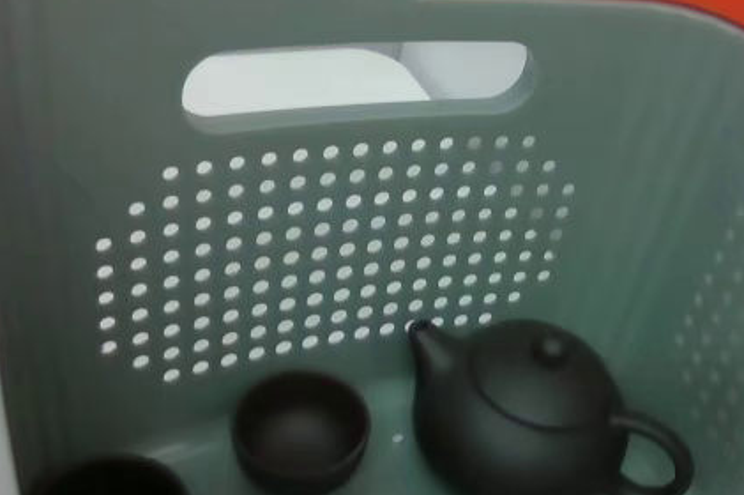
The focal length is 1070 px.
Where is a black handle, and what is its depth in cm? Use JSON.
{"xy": [626, 490], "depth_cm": 41.4}
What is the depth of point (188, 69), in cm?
29.8
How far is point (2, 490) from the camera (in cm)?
18.2
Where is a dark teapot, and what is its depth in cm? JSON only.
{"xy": [523, 425], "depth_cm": 37.7}
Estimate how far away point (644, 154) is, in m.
0.387
